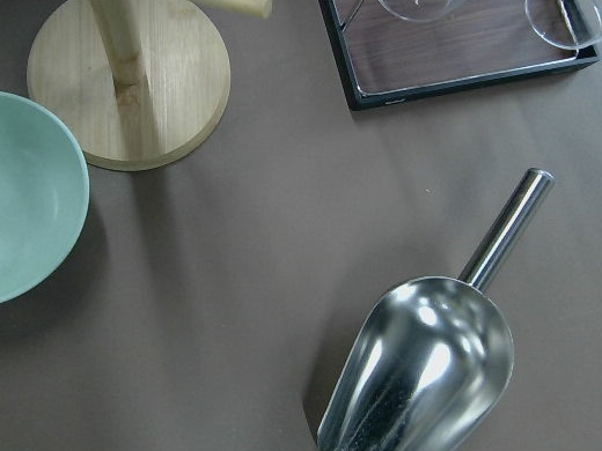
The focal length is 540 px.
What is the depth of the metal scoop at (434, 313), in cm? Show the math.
True size ≈ 8.4 cm
Edge pixels: (386, 293), (513, 347)
Apparent size = sqrt((513 - 386)^2 + (347 - 293)^2) = 138 px
Distance = focal length * true size / apparent size = 540 * 8.4 / 138 = 32.9 cm
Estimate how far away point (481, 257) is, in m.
0.350
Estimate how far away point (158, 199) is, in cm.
38.5
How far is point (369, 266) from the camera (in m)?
0.386
